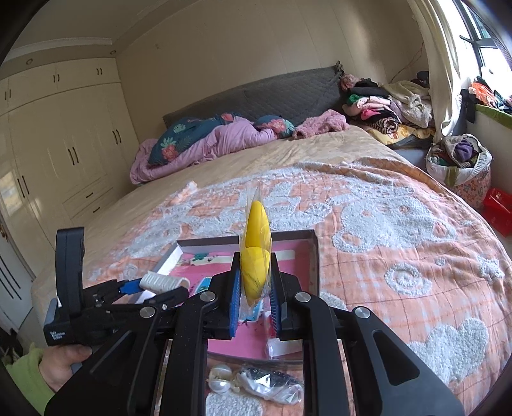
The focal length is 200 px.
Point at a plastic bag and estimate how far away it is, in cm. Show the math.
Position in the image: (255, 239)
Opposite edges: (240, 250), (271, 250)
Span in the image = 271 − 240 = 31 px
Physical span ≈ 1.8 cm
Depth = focal length × physical span / span in the image = 200 × 1.8 / 31 = 11.6 cm
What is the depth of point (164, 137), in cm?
143.2
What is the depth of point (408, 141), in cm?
107.3
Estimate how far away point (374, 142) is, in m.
0.811
